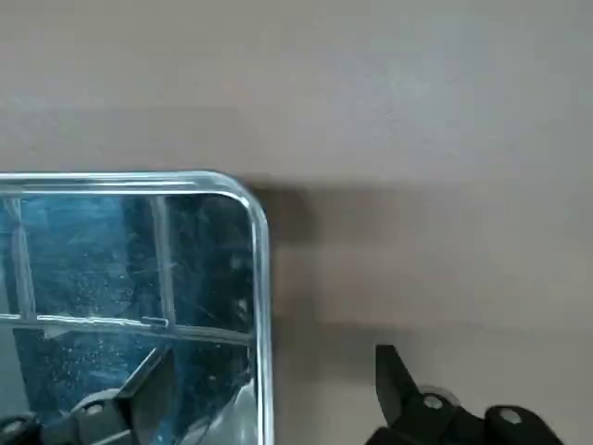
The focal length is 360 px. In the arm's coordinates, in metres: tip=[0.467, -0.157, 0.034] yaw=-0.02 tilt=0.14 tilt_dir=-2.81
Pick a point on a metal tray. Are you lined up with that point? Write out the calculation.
Metal tray: pixel (124, 264)
Spot straight below the gripper: (288, 320)
Gap right in the image ≈ -0.087 m
Gap up in the image ≈ 0.028 m
Image right, in the arm's axes = (cos(yaw), sin(yaw)) = (cos(-0.02), sin(-0.02)) = (1.000, -0.020)
Image up, in the arm's axes = (-sin(yaw), cos(yaw)) = (0.020, 1.000)
Move = gap right * image right + gap up * image up = -0.087 * (1.000, -0.020) + 0.028 * (0.020, 1.000) = (-0.086, 0.030) m
New position = tip + move = (0.467, -0.157) + (-0.086, 0.030) = (0.381, -0.127) m
Distance to move = sqrt((-0.086)^2 + 0.030^2) = 0.091 m
Lined up (within 0.02 m)? 0.091 >= 0.02, so no
